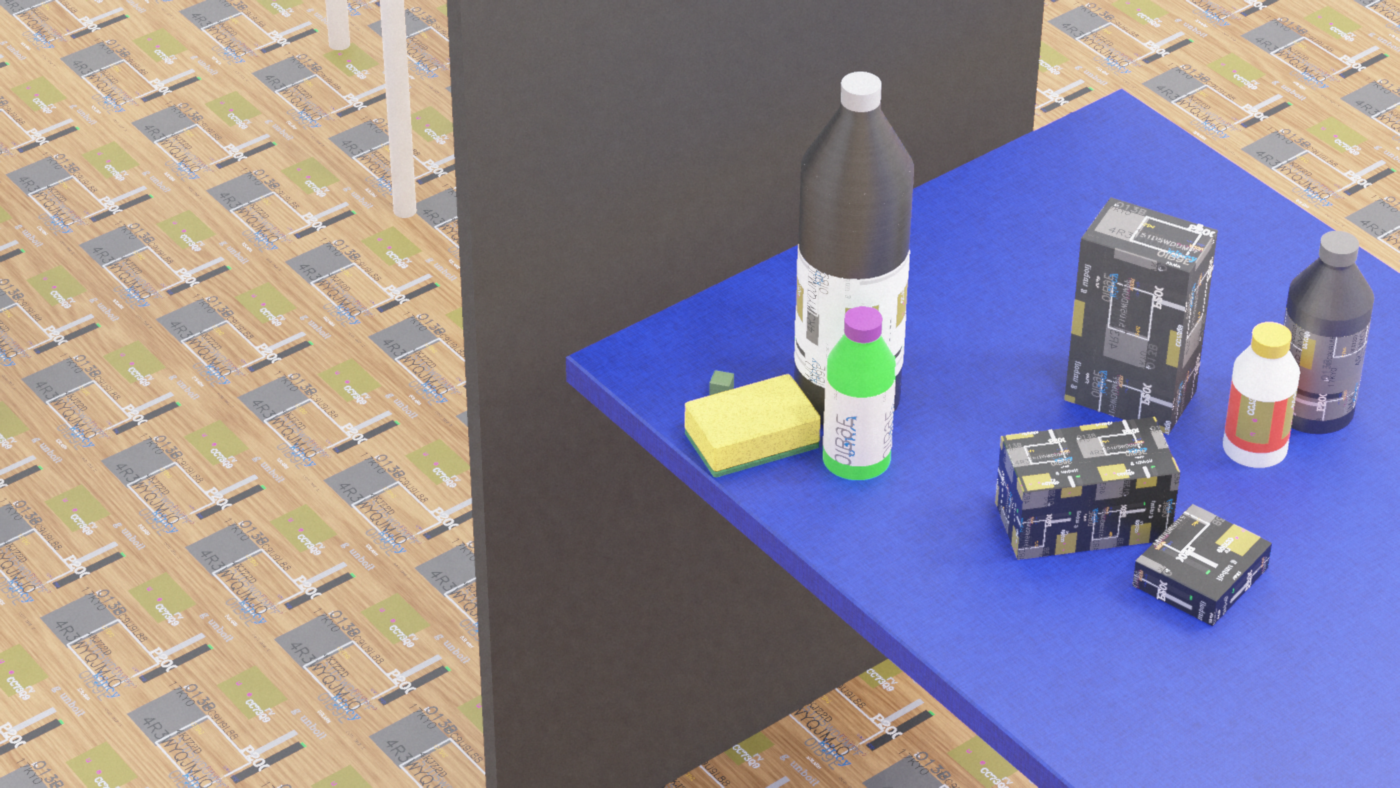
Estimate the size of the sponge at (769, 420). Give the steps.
True span ≈ 10.1 cm
Edges: (691, 442), (813, 408)
Span in pixels = √((813 − 691)² + (442 − 408)²) = 127 px
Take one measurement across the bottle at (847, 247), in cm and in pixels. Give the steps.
True span ≈ 8.6 cm
Edges: (798, 246), (908, 250)
Span in pixels = √((908 − 798)² + (250 − 246)²) = 110 px
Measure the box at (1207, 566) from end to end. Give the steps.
True span ≈ 7.9 cm
Edges: (1155, 541), (1248, 587)
Span in pixels = √((1248 − 1155)² + (587 − 541)²) = 104 px
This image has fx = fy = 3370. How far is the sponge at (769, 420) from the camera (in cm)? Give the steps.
Distance from the camera = focal length × true span ÷ span in pixels = 3370 × 10.1 ÷ 127 = 268.0 cm
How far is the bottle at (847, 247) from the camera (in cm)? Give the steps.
Distance from the camera = focal length × true span ÷ span in pixels = 3370 × 8.6 ÷ 110 = 263.5 cm
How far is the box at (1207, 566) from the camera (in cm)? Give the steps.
Distance from the camera = focal length × true span ÷ span in pixels = 3370 × 7.9 ÷ 104 = 256.0 cm
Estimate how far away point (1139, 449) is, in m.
2.61
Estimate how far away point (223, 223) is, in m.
4.17
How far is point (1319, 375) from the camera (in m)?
2.70
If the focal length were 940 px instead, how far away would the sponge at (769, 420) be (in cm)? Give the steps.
Distance from the camera = focal length × true span ÷ span in pixels = 940 × 10.1 ÷ 127 = 74.8 cm
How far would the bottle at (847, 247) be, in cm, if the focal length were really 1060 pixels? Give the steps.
Distance from the camera = focal length × true span ÷ span in pixels = 1060 × 8.6 ÷ 110 = 82.9 cm
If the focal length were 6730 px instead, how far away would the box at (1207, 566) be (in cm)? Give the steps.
Distance from the camera = focal length × true span ÷ span in pixels = 6730 × 7.9 ÷ 104 = 511.2 cm
